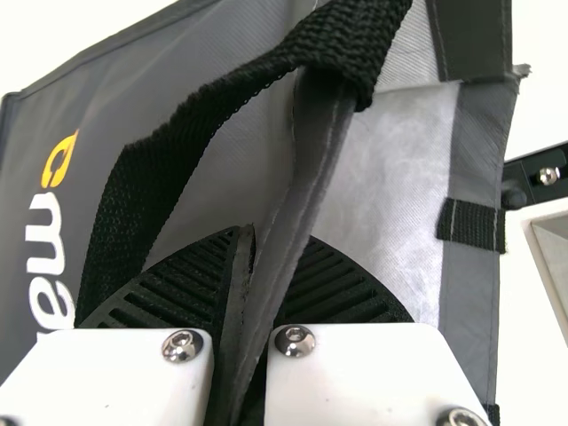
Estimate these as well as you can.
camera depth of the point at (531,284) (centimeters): 41.7
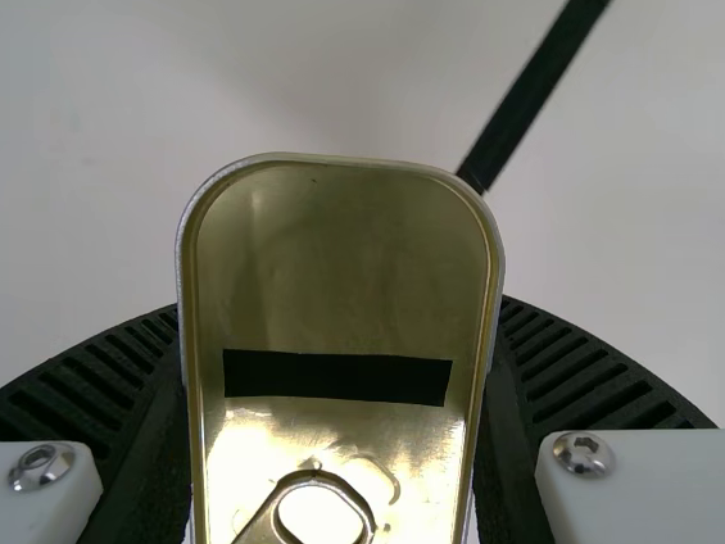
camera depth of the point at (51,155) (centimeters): 22.7
